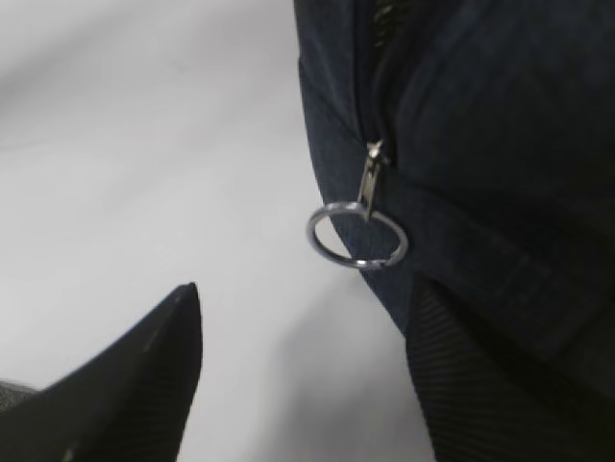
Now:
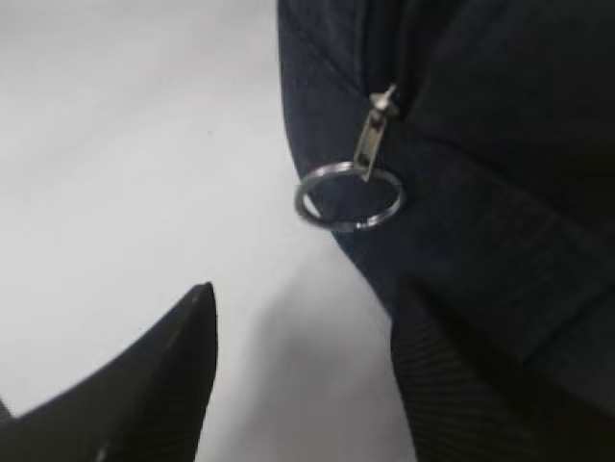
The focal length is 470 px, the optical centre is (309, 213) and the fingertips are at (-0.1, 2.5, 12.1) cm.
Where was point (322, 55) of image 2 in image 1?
[331, 112]
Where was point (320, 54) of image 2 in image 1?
[330, 111]
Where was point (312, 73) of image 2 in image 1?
[326, 126]
